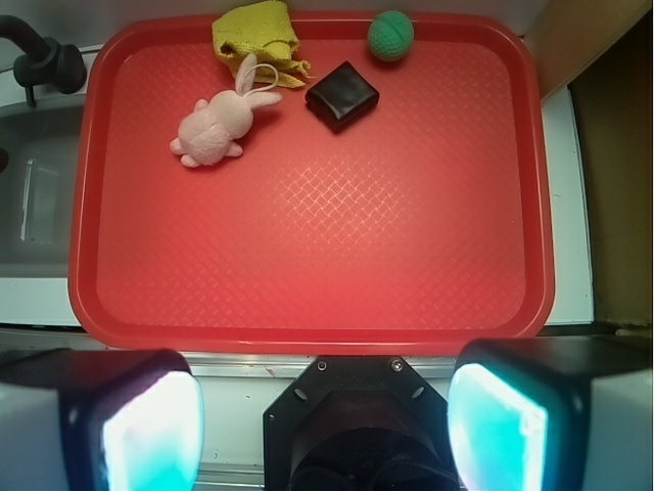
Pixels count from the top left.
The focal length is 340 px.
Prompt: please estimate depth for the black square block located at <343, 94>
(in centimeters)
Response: It's roughly 28.4 cm from the lens.

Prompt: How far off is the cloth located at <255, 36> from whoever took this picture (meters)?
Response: It's about 0.280 m away.

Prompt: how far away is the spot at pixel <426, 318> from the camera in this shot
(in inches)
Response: 11.0 in from the camera.

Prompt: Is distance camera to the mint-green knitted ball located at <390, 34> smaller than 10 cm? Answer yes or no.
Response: no

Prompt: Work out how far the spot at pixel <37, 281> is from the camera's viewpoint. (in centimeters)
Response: The spot at pixel <37, 281> sits about 30.7 cm away.

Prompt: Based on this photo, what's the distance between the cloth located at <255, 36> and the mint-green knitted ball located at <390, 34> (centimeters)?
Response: It's about 11.5 cm.

